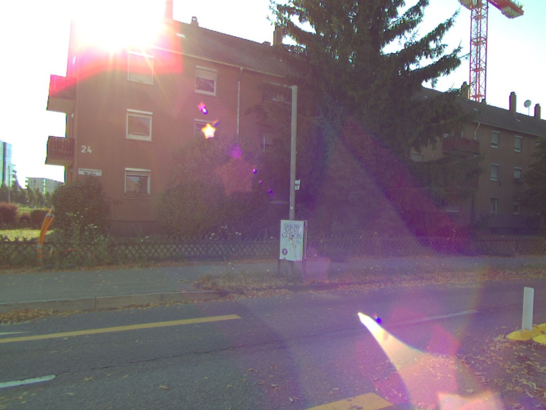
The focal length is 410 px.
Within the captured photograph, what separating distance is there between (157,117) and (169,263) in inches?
492

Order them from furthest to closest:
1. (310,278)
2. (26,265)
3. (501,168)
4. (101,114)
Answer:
(501,168), (101,114), (26,265), (310,278)

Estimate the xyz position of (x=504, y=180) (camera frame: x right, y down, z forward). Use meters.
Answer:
(20.75, -2.12, 36.32)

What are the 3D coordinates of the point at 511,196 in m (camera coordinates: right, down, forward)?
(19.25, -0.65, 32.69)

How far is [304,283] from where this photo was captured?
8.23 metres

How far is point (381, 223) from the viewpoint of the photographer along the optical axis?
1482 cm

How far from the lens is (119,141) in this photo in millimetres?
20233

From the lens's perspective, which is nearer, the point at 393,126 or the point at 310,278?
the point at 310,278

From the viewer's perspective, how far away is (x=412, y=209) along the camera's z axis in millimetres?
15703

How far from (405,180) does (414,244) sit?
12.0 feet

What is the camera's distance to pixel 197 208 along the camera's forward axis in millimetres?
16689

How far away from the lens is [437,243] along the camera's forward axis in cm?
1473

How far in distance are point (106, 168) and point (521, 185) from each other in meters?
35.7

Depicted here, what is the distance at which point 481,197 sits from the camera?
3459 centimetres

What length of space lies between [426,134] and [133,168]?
1387cm

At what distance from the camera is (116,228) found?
20.2m

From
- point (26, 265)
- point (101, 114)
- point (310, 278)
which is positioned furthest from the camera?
point (101, 114)

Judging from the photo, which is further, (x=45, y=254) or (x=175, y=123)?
(x=175, y=123)

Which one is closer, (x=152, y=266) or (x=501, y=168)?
(x=152, y=266)

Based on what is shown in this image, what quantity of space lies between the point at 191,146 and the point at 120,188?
199 inches

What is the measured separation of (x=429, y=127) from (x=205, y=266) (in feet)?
37.6

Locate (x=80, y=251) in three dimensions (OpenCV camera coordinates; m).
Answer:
(-4.59, 1.06, 9.97)

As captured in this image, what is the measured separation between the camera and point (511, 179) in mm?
36640
